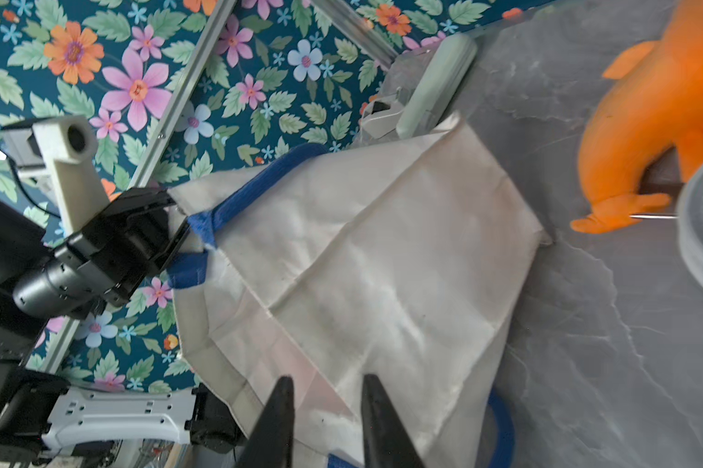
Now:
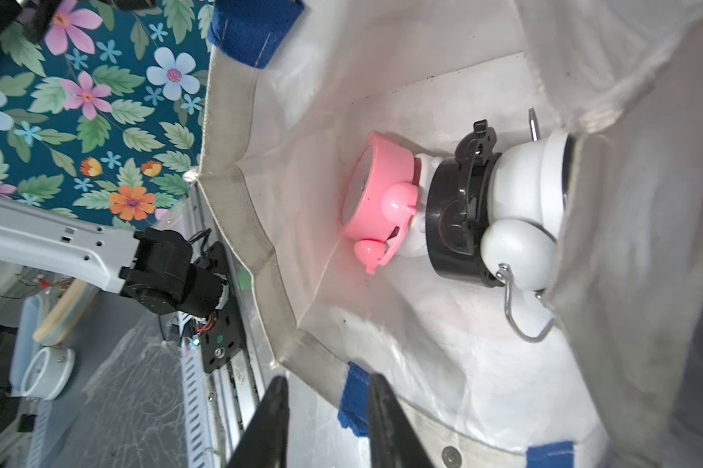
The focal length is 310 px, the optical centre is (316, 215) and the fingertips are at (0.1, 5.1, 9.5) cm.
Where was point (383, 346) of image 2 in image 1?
[355, 434]
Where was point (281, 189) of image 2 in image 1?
[249, 336]
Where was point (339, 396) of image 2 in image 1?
out of view
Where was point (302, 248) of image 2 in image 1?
[280, 368]
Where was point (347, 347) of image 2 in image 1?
[326, 442]
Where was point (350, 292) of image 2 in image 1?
[328, 393]
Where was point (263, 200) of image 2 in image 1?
[234, 349]
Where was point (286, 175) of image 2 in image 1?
[254, 324]
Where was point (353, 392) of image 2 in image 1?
out of view
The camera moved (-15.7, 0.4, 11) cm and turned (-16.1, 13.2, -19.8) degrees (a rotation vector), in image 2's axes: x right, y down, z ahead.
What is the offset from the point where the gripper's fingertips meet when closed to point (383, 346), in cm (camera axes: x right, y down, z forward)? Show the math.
Same point in image 1: (355, 434)
Lens distortion: small
Corrected for the turn = (355, 434) rotated by (16.1, -13.2, 19.8) degrees = (230, 316)
Shift in x = 230 - 383 = -153 px
Pixels from centre = 230 - 316 = -86 px
Depth = (focal length * move right - pixels from centre * move ahead) / shift = (310 * (-15.7) - (-86) * 11) / (-153) = (-4867 - (-946)) / (-153) = -3921 / (-153) = 25.6 cm
Right of the camera: about 5.5 cm
Down from the camera: about 10.1 cm
Offset = (right, down, depth) - fingertips = (5.5, 10.1, 25.6) - (0.1, 5.1, 9.5) = (5.4, 5.0, 16.1) cm
Would closing now pinch that exact spot? no
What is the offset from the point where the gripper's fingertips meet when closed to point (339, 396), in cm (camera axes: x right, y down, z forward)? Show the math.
Same point in image 1: out of view, so can't triangulate
Estimated depth: about 23.8 cm
Right of the camera: about 1.7 cm
Down from the camera: about 13.0 cm
Offset = (right, down, depth) - fingertips = (1.7, 13.0, 23.8) - (0.1, 5.1, 9.5) = (1.6, 7.9, 14.3) cm
Would closing now pinch that exact spot? no
